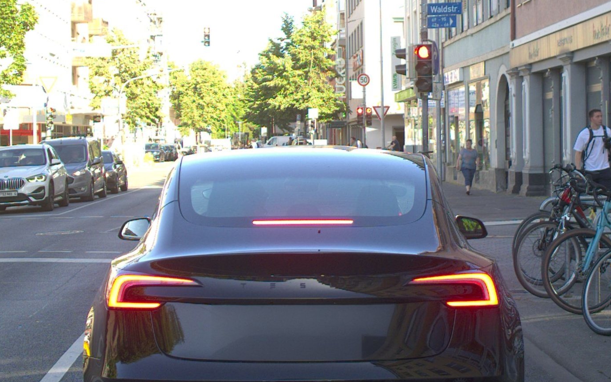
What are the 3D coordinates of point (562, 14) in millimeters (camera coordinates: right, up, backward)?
(5907, 4013, -34733)

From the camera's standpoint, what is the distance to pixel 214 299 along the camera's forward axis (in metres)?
5.84

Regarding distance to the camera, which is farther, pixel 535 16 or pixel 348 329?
pixel 535 16

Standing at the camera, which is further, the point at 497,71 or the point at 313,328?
the point at 497,71

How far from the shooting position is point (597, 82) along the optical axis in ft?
106

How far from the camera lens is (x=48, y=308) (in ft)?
45.2

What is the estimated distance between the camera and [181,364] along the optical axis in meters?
5.82

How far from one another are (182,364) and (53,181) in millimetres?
29402

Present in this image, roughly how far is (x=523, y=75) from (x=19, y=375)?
104ft

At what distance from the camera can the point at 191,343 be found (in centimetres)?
577

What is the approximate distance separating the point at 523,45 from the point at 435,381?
34.6m

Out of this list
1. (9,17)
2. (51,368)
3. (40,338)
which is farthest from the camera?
(9,17)

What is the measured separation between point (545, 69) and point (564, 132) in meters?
1.61

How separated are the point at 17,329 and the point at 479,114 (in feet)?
124

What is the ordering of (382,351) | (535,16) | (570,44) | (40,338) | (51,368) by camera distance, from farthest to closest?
(535,16), (570,44), (40,338), (51,368), (382,351)

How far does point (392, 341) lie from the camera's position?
18.9 feet

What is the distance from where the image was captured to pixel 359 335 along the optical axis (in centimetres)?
579

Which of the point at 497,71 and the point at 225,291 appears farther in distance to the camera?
the point at 497,71

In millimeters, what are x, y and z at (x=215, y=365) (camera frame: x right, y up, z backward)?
(-348, -670, -5881)

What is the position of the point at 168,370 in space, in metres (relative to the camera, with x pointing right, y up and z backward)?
(-0.52, -0.67, -5.70)

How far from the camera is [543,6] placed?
37.3 meters

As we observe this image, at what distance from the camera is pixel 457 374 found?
580 centimetres

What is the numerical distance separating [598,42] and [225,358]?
25757 millimetres
